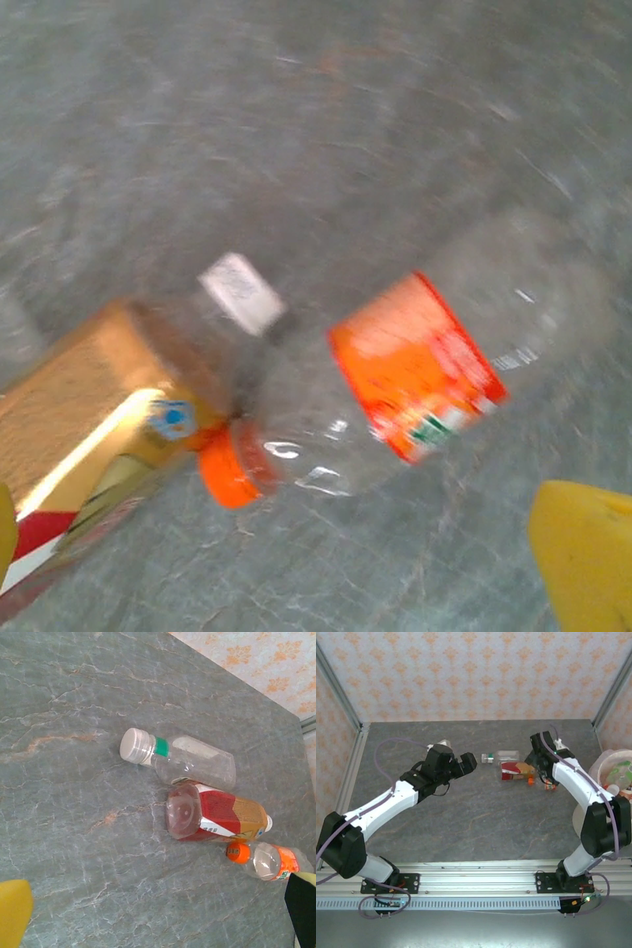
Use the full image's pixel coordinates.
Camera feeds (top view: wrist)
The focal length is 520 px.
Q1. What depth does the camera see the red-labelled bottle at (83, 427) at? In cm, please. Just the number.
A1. 17.0

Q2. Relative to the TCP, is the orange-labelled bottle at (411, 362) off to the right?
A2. yes

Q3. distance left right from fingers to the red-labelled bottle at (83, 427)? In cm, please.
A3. 6.3 left

